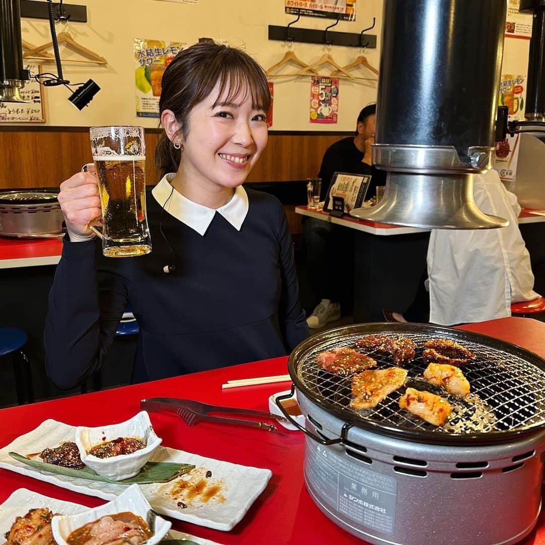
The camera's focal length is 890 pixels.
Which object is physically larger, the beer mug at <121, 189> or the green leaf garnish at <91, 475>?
The green leaf garnish
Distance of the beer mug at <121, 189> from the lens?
114.2 centimeters
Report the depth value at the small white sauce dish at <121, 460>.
97.9 centimeters
